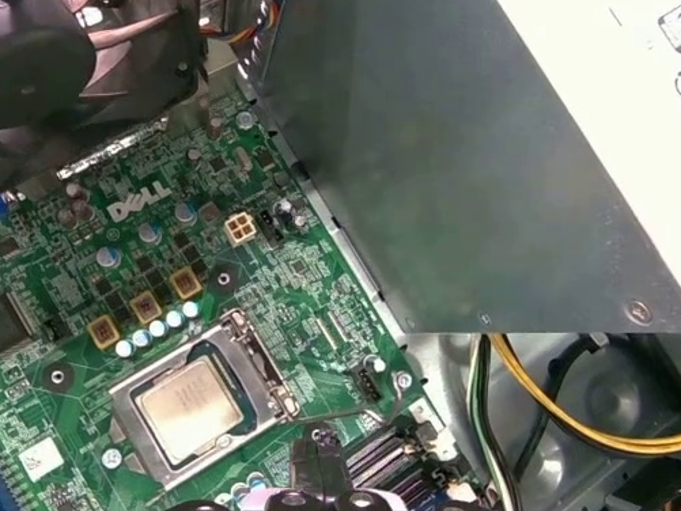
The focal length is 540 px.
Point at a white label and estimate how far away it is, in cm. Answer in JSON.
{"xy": [42, 457], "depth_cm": 20.4}
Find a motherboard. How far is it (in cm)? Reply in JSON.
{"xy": [124, 348], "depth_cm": 20.8}
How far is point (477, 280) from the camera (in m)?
0.163
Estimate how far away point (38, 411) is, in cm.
20.7
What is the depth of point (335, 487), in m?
0.122
